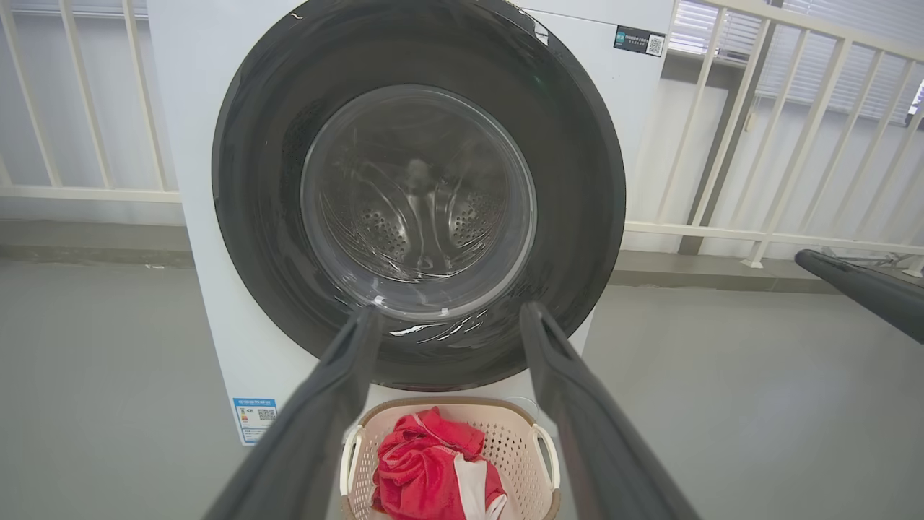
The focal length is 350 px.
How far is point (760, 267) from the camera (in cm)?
160.8
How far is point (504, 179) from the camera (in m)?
0.486
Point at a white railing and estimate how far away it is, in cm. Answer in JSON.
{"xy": [768, 233], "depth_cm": 155.7}
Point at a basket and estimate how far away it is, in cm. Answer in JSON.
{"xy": [530, 481], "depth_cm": 56.2}
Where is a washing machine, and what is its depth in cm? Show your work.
Pixel: (402, 157)
Edge pixels: (187, 222), (624, 222)
Size in the image = 624 - 187 = 437 px
Real size ≈ 55.7 cm
Depth = focal length · real size / size in the image = 350 · 55.7 / 437 = 44.6 cm
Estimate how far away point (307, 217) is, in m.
0.450
